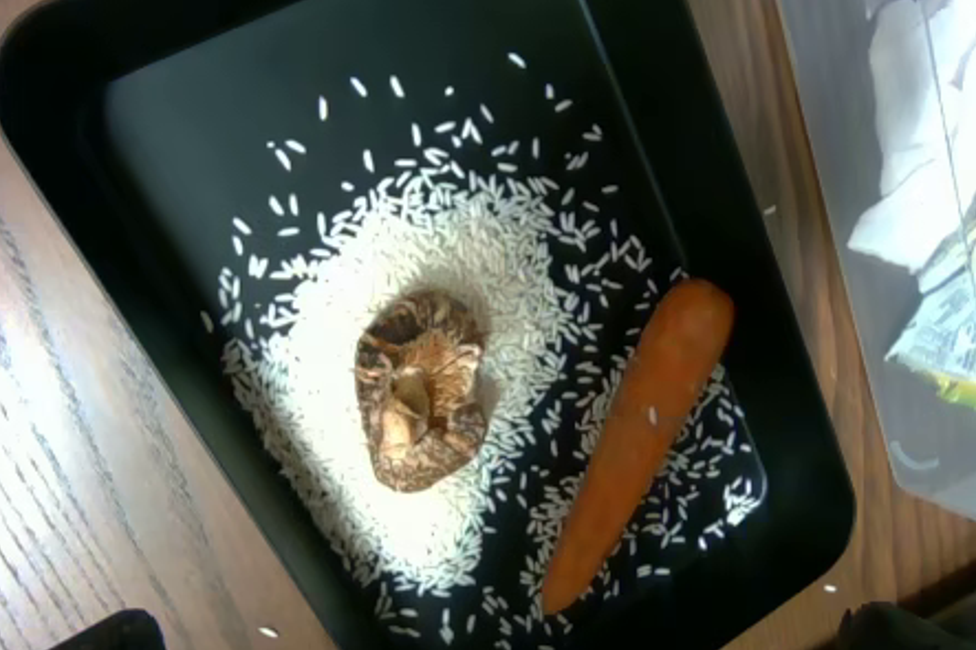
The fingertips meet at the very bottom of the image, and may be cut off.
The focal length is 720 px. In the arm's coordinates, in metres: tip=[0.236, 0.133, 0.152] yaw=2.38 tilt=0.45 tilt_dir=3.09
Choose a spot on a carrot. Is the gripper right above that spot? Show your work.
Carrot: pixel (673, 360)
Spot straight below the gripper: (340, 414)
Error right in the image ≈ 0.111 m
Error up in the image ≈ 0.018 m
Image right, in the arm's axes = (cos(yaw), sin(yaw)) = (cos(2.38), sin(2.38)) = (-0.724, 0.690)
Image up, in the arm's axes = (-sin(yaw), cos(yaw)) = (-0.690, -0.724)
Move = error right · image right + error up · image up = 0.111 · (-0.724, 0.690) + 0.018 · (-0.690, -0.724) = (-0.093, 0.064) m
Target = tip + move = (0.236, 0.133) + (-0.093, 0.064) = (0.143, 0.197) m
Length of the move = √((-0.093)² + 0.064²) = 0.113 m
Lined up (within 0.02 m)? 0.113 ≥ 0.02, so no
